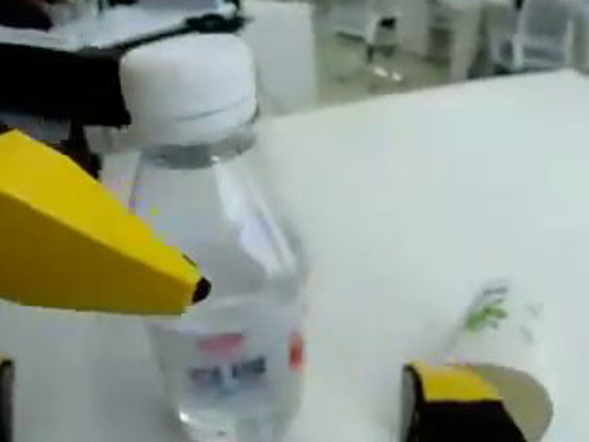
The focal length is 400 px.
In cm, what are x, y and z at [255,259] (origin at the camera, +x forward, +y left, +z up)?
(10.4, 1.0, -1.0)

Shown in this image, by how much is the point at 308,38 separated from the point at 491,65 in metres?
1.701

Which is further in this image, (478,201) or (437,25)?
(437,25)

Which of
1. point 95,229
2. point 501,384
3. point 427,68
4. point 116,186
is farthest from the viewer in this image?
point 427,68

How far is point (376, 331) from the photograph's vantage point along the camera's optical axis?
0.775 ft

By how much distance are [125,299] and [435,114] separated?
21.27 inches

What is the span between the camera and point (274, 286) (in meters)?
0.109

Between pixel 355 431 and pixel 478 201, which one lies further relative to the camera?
pixel 478 201

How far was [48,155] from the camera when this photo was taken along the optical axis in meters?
0.056

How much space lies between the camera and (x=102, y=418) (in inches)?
7.04

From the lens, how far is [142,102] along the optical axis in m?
0.084

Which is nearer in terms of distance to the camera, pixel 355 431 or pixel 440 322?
pixel 355 431

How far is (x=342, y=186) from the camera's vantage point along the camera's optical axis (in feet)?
1.230

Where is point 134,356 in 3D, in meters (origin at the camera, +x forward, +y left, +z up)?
(0.216, 0.091, -0.083)

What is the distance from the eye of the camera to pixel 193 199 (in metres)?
0.094

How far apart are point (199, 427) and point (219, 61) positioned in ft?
0.457

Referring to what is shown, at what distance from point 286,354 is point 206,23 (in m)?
0.428

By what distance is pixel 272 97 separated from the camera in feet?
6.154

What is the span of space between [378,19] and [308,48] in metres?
1.229

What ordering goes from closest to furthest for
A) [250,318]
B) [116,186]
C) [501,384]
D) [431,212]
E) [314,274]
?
1. [250,318]
2. [501,384]
3. [314,274]
4. [431,212]
5. [116,186]

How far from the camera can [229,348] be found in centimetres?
11.2

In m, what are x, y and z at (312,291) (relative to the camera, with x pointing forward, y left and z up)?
(0.265, -0.013, -0.047)

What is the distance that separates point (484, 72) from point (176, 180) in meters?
3.271
